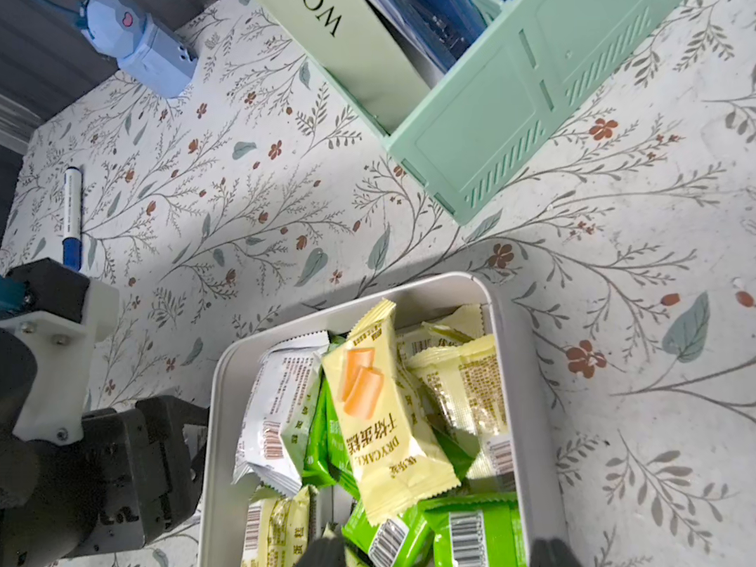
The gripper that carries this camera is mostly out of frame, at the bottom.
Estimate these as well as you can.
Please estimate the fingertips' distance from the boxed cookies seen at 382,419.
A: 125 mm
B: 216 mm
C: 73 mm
A
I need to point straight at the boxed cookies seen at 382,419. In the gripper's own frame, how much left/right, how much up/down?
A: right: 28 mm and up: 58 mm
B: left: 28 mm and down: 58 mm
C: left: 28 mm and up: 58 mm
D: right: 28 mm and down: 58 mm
B
